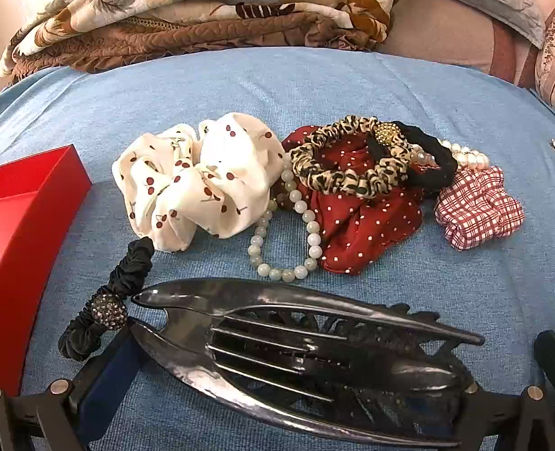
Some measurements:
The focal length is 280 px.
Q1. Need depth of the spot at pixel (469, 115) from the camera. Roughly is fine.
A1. Looks like 23 cm.

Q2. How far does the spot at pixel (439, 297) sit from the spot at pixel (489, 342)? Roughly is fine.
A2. That's roughly 4 cm.

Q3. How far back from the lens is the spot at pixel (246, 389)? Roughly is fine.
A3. Close to 7 cm.

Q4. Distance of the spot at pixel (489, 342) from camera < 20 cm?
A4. Yes

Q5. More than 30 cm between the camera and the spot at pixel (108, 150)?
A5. No

